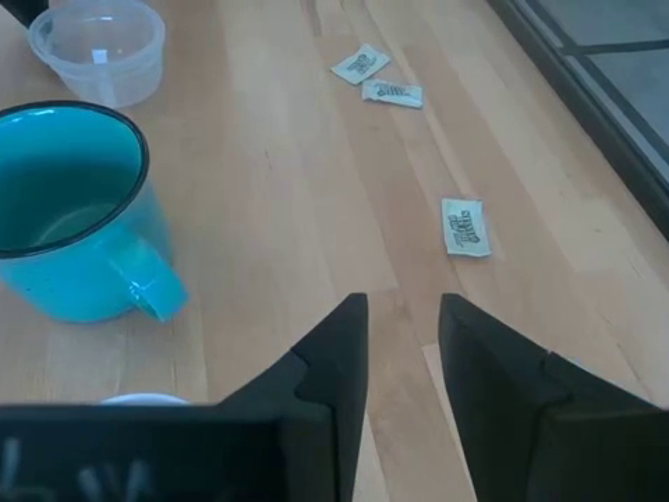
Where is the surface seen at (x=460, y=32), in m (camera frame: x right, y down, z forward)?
(0.148, -0.256, 0.519)

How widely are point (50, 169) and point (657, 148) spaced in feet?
7.443

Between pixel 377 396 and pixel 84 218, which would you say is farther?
pixel 84 218

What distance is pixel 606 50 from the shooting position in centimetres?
226.8

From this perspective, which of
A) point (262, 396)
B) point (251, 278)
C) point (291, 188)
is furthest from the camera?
point (291, 188)

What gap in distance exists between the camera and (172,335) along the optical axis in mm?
295

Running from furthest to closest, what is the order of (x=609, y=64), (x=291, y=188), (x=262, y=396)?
(x=609, y=64), (x=291, y=188), (x=262, y=396)

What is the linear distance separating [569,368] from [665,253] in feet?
1.237

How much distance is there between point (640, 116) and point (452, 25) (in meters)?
1.965

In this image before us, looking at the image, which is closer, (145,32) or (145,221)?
(145,221)

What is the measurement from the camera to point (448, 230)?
0.356 meters

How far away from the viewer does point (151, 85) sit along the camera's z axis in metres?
0.417

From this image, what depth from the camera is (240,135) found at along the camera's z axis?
403mm

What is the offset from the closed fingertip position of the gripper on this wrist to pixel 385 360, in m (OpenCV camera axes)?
(0.017, 0.053, 0.184)

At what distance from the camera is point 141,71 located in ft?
1.285

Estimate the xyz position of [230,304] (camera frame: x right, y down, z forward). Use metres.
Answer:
(-0.070, 0.036, 0.309)

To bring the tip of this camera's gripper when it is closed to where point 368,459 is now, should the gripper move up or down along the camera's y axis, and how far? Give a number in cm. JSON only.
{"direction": "down", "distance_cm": 10.1}

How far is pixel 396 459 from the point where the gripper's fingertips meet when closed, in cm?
18.3

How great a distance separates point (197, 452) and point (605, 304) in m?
0.360

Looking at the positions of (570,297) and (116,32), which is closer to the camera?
(570,297)

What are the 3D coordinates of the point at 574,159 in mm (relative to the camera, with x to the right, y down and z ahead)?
(229, -87, 415)

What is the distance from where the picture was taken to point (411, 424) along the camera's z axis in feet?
0.887

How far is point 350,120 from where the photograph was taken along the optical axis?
16.65 inches

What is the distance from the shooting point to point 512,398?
64 mm

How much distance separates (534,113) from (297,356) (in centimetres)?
45.8

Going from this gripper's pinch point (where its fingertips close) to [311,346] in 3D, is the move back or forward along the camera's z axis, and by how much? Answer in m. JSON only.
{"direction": "back", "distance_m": 0.032}

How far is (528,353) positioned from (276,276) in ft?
0.857
